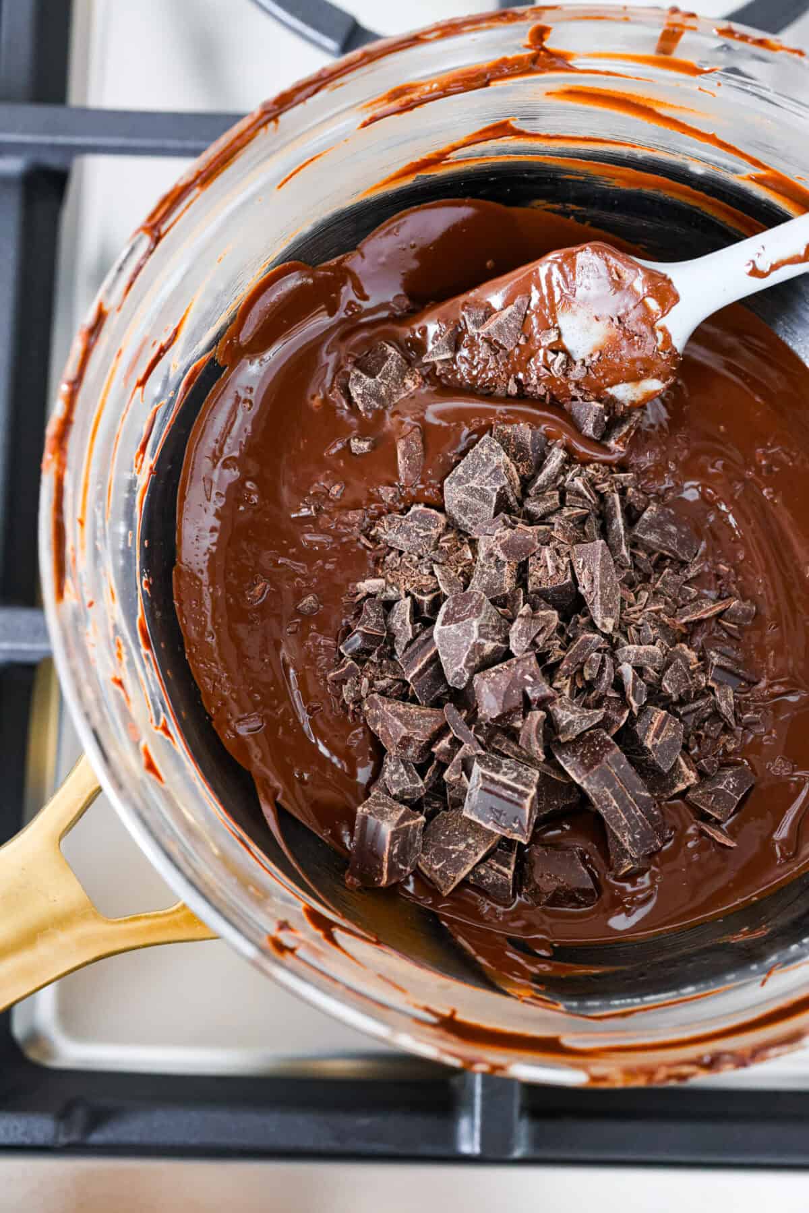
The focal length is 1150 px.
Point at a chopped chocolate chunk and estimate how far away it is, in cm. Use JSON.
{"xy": [613, 790], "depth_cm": 27.1}
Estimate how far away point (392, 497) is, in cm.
28.8
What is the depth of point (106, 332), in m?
0.251
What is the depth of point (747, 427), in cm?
29.8
